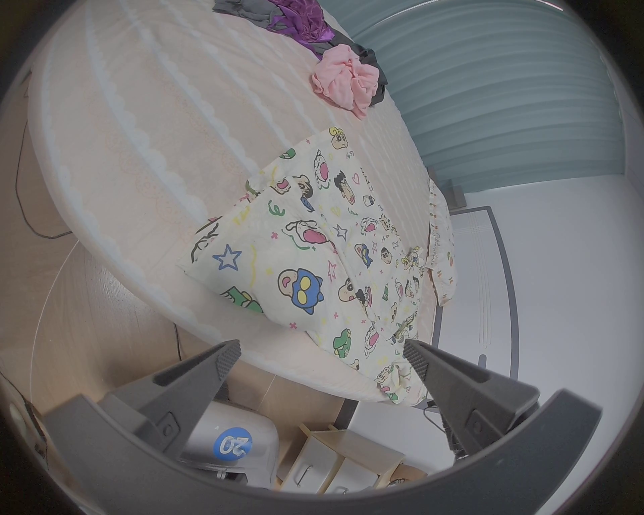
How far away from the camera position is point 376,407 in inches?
29.61

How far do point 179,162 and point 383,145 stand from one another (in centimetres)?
56.1

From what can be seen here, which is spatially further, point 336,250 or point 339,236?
point 339,236

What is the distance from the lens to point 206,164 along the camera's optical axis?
13.4 cm

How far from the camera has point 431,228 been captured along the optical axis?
31.00 inches

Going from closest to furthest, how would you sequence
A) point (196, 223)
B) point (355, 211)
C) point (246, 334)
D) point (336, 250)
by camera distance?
point (196, 223) < point (246, 334) < point (336, 250) < point (355, 211)

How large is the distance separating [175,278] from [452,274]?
3.255 ft

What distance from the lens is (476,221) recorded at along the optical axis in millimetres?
1044

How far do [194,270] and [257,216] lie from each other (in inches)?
2.76

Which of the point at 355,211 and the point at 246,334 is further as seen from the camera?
the point at 355,211

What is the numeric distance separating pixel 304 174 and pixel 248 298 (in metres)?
0.172

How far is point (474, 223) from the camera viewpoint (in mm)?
1045

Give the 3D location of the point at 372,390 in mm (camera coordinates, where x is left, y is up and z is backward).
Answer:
(-116, -300, -323)

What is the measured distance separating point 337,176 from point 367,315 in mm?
234

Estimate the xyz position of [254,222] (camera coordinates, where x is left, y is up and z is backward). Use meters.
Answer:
(0.059, 0.031, -0.147)

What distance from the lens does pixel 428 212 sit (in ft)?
2.795

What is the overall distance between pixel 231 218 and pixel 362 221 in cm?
22.3

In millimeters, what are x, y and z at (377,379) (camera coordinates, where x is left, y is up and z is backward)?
(-115, -248, -300)

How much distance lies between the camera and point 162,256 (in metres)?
0.108

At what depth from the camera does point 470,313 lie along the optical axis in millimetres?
737

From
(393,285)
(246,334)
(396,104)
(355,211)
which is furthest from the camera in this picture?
(396,104)

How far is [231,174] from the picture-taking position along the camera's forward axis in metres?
0.153

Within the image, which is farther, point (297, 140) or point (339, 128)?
point (339, 128)
